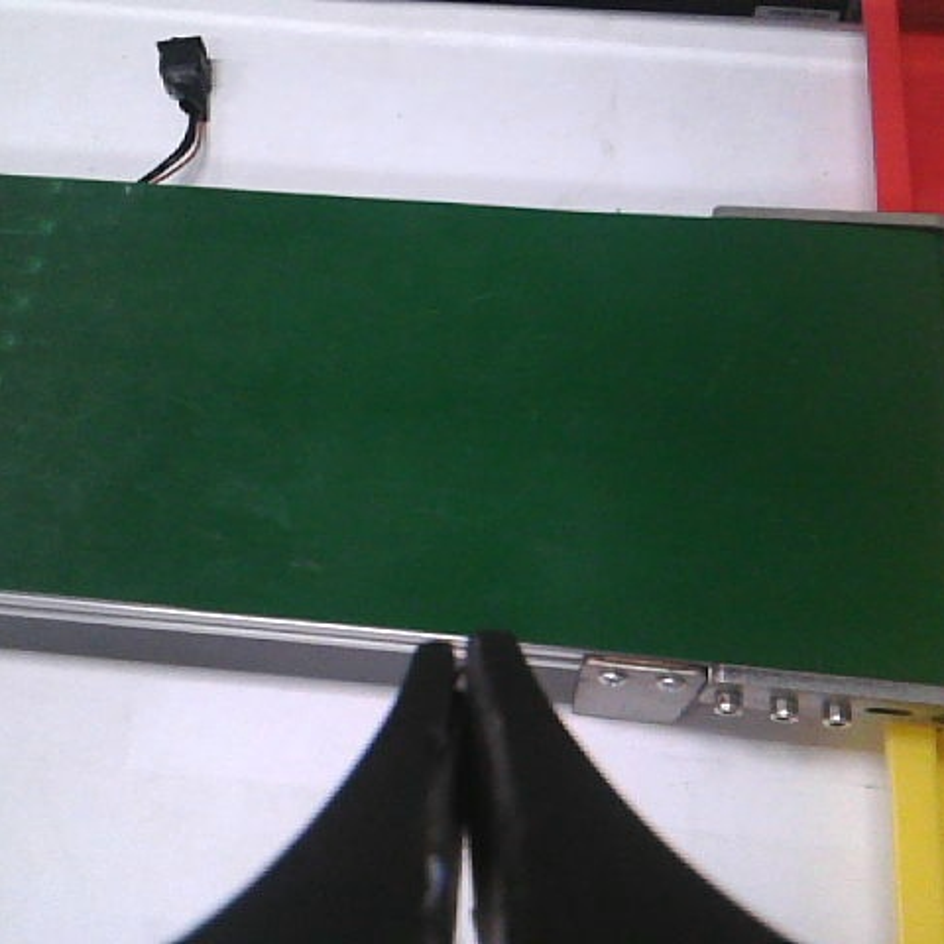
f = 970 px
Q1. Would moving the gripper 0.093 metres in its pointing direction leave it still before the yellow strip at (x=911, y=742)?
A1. Yes.

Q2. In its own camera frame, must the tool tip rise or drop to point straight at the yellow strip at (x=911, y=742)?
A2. Move the hand down.

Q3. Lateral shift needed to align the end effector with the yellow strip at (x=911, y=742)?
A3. Just about 0.127 metres to the right.

